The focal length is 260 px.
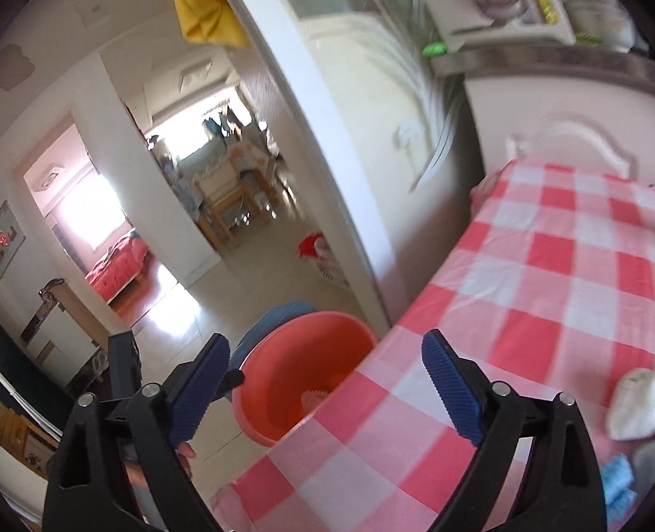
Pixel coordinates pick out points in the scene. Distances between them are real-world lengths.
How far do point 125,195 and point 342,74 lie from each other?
211.2cm

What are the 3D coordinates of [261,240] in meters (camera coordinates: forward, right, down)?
(2.143, -0.555, -0.216)

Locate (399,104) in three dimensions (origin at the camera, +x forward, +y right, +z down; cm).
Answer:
(39.9, 13.2, -29.3)

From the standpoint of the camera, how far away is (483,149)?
422 mm

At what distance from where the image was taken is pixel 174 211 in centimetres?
188.2

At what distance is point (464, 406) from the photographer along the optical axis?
7.0cm

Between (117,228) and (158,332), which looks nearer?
(158,332)

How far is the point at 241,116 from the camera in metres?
4.153

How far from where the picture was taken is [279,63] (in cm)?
24.1

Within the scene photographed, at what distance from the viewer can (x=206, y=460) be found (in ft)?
2.564

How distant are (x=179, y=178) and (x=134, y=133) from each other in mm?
600

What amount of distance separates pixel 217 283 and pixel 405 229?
68.77 inches

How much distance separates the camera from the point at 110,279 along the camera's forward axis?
267.1cm

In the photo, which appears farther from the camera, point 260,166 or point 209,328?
point 260,166

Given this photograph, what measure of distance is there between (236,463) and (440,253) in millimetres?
1010

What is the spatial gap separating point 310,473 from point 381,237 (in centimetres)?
34.2

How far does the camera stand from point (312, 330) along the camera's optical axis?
1.363 feet

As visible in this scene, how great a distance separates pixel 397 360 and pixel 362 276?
0.289 m

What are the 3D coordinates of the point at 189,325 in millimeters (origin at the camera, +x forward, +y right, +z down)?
(1631, -972, 423)

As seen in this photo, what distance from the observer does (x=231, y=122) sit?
3.948 m

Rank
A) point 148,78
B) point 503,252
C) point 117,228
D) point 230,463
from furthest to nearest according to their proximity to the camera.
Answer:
point 117,228 > point 148,78 > point 230,463 > point 503,252

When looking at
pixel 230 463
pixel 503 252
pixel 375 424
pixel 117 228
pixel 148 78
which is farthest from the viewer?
pixel 117 228

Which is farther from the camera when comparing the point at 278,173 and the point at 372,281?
the point at 278,173
